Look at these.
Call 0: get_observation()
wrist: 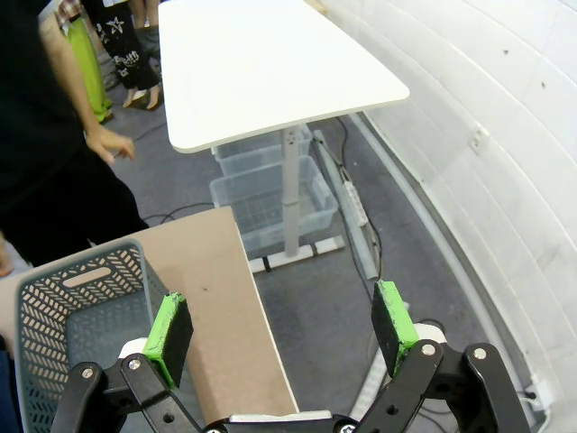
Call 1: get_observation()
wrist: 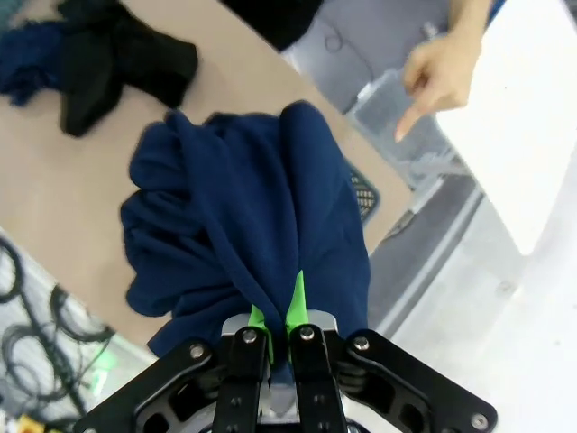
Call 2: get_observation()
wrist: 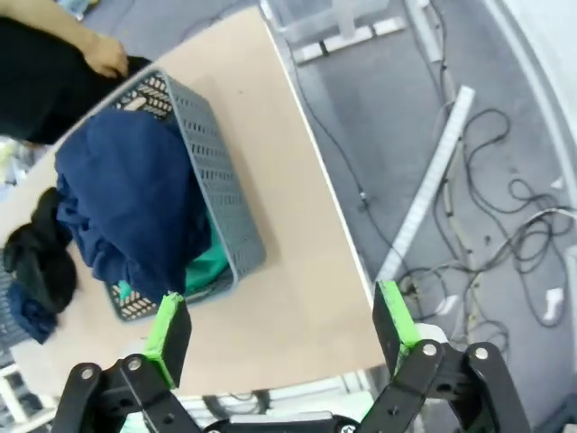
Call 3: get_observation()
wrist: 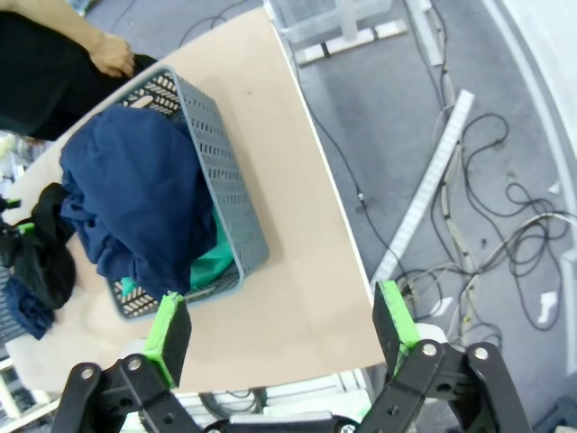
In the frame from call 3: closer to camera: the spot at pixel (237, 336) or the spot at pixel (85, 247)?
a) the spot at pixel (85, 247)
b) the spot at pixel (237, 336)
a)
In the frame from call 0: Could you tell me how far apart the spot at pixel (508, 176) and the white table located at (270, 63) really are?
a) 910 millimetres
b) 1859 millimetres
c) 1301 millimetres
a)
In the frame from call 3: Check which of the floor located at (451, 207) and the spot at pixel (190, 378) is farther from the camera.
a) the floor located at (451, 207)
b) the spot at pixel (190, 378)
a)
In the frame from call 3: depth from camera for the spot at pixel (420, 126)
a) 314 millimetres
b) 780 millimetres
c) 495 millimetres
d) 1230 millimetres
d)
